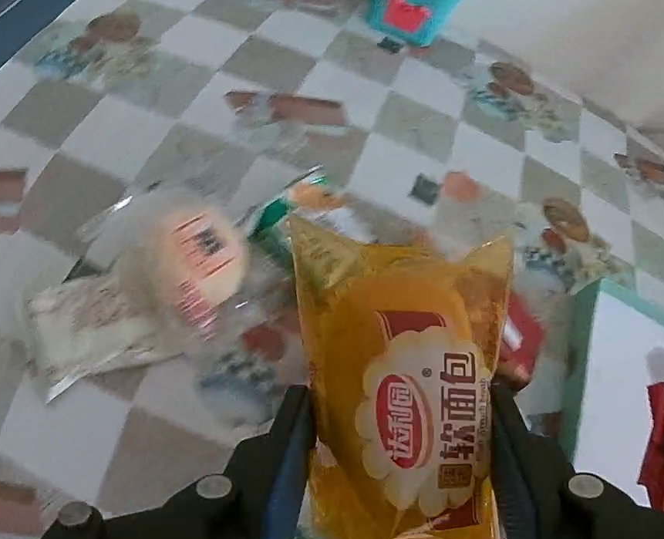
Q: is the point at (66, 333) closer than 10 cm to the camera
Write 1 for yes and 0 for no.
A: 0
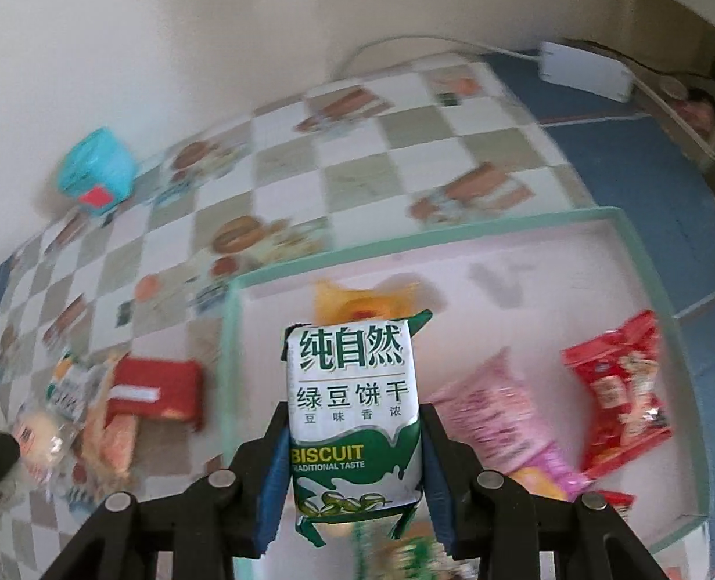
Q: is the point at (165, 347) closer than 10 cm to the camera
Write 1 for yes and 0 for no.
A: 0
